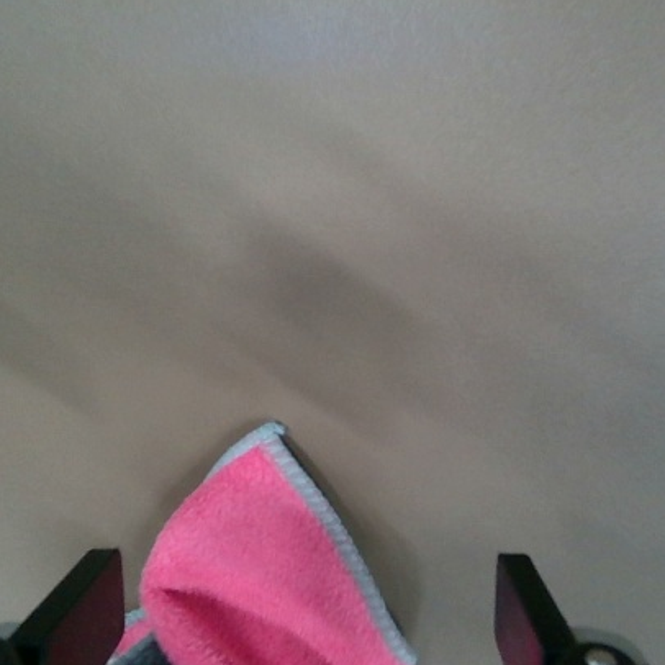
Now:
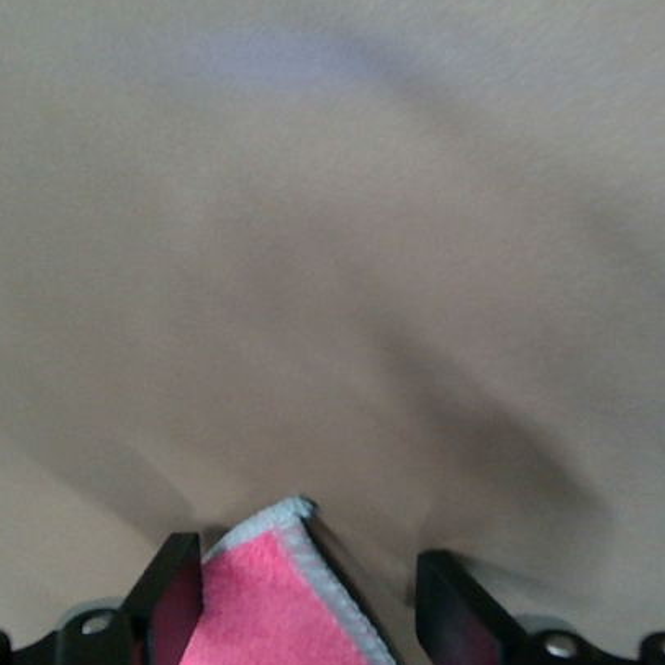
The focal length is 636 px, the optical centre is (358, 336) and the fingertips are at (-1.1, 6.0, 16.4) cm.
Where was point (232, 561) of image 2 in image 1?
[230, 470]
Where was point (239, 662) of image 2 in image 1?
[231, 548]
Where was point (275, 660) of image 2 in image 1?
[258, 545]
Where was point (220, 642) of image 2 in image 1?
[218, 534]
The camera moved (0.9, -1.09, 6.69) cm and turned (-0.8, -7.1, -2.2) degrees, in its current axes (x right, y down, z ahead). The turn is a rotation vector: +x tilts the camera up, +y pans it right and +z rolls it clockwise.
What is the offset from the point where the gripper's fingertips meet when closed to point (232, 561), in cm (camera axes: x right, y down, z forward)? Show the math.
Match in image 1: (230, 470)
Lens distortion: small
Corrected for the turn = (230, 470) rotated by (0.8, 7.1, 2.2) degrees = (306, 455)
Parallax in y = 455 - 561 = -106 px
Pixels from centre = 455 - 336 = 119 px
Depth = (focal length * move down - pixels from centre * move ahead) / parallax = (636 * (-1.09) - 119 * 6.69) / (-106) = (-693.24 - 796.11) / (-106) = -1489.35 / (-106) = 14.1 cm
Right of the camera = (x - centre x) * depth / focal length = (232 - 358) * 14.1 / 636 = -2.8 cm
Down from the camera = (y - centre y) * depth / focal length = (561 - 336) * 14.1 / 636 = 5.0 cm
Offset = (right, down, depth) - fingertips = (-2.8, 5.0, 14.1) - (-1.1, 6.0, 16.4) = (-1.7, -1.0, -2.3) cm
Between the fingers? maybe
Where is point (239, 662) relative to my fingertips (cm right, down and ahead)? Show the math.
Match in image 1: (231, 548)
Lens distortion: small
Corrected for the turn = (231, 548) rotated by (0.8, 7.1, 2.2) degrees = (304, 531)
Parallax in y = 531 - 662 = -131 px
Pixels from centre = 531 - 336 = 195 px
Depth = (focal length * move down - pixels from centre * move ahead) / parallax = (636 * (-1.09) - 195 * 6.69) / (-131) = (-693.24 - 1304.55) / (-131) = -1997.79 / (-131) = 15.3 cm
Right of the camera = (x - centre x) * depth / focal length = (239 - 358) * 15.3 / 636 = -2.9 cm
Down from the camera = (y - centre y) * depth / focal length = (662 - 336) * 15.3 / 636 = 7.8 cm
Offset = (right, down, depth) - fingertips = (-2.9, 7.8, 15.3) - (-1.1, 6.0, 16.4) = (-1.8, 1.8, -1.1) cm
Between the fingers? maybe
